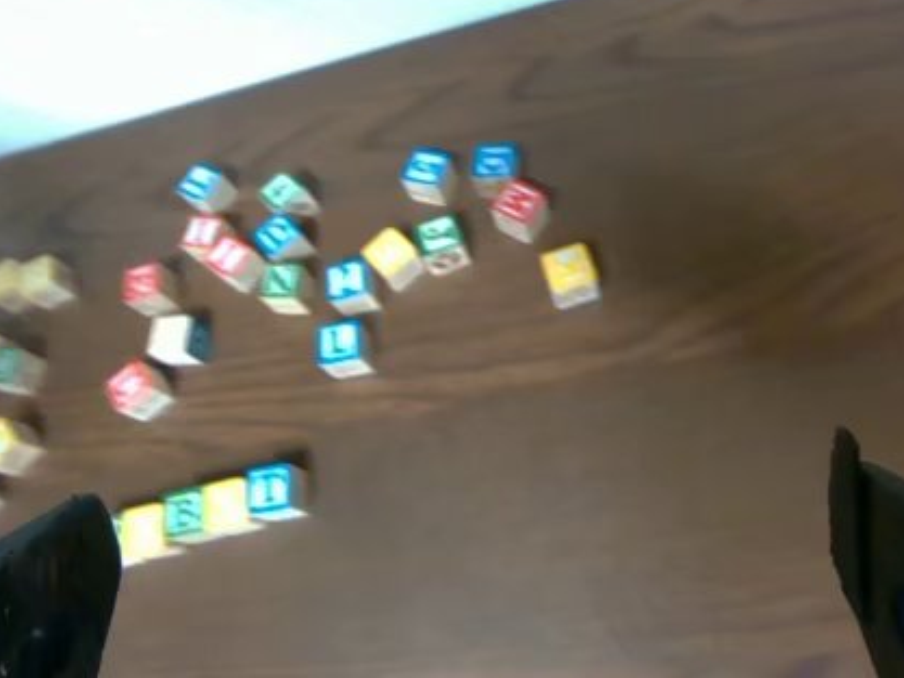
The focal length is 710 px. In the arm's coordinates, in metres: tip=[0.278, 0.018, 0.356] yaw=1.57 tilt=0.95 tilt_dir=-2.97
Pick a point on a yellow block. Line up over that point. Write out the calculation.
Yellow block: pixel (389, 252)
Spot straight below the gripper: (602, 638)
Error right in the image ≈ -0.131 m
Error up in the image ≈ 0.255 m
Image right, in the arm's axes = (cos(yaw), sin(yaw)) = (cos(1.57), sin(1.57)) = (0.001, 1.000)
Image up, in the arm's axes = (-sin(yaw), cos(yaw)) = (-1.000, 0.001)
Move = error right * image right + error up * image up = -0.131 * (0.001, 1.000) + 0.255 * (-1.000, 0.001) = (-0.255, -0.131) m
Goal = tip + move = (0.278, 0.018) + (-0.255, -0.131) = (0.023, -0.113) m
Length of the move = sqrt((-0.255)^2 + (-0.131)^2) = 0.287 m
Lined up before the move (within 0.02 m)? 0.287 >= 0.02, so no
